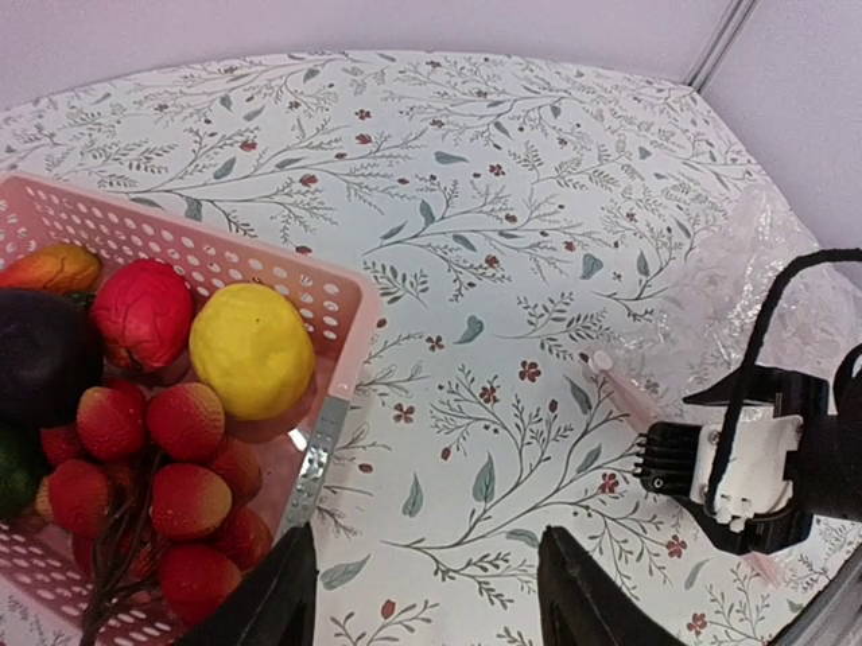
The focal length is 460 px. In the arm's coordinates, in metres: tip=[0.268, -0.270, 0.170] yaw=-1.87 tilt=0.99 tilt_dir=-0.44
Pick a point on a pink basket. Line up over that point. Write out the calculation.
Pink basket: pixel (43, 211)
Where the gripper would land: (369, 555)
Offset right in the picture ≈ -0.256 m
Offset up in the picture ≈ 0.187 m
Picture right, in the arm's axes = (cos(yaw), sin(yaw)) = (cos(-1.87), sin(-1.87)) = (-0.295, -0.956)
Picture up, in the arm's axes = (-sin(yaw), cos(yaw)) = (0.956, -0.295)
Move = offset right × picture right + offset up × picture up = -0.256 × (-0.295, -0.956) + 0.187 × (0.956, -0.295) = (0.254, 0.190) m
Goal = tip + move = (0.268, -0.270) + (0.254, 0.190) = (0.522, -0.080) m
Length of the move = √(0.254² + 0.190²) = 0.317 m
Lined up before the move (within 0.02 m)? 0.317 ≥ 0.02, so no
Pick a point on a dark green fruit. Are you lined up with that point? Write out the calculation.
Dark green fruit: pixel (51, 362)
Where the gripper would land: (369, 555)
Offset right in the picture ≈ -0.163 m
Offset up in the picture ≈ 0.063 m
Picture right, in the arm's axes = (cos(yaw), sin(yaw)) = (cos(-1.87), sin(-1.87)) = (-0.295, -0.956)
Picture up, in the arm's axes = (-sin(yaw), cos(yaw)) = (0.956, -0.295)
Move = offset right × picture right + offset up × picture up = -0.163 × (-0.295, -0.956) + 0.063 × (0.956, -0.295) = (0.108, 0.137) m
Goal = tip + move = (0.268, -0.270) + (0.108, 0.137) = (0.376, -0.133) m
Length of the move = √(0.108² + 0.137²) = 0.174 m
Lined up (within 0.02 m)? 0.174 ≥ 0.02, so no
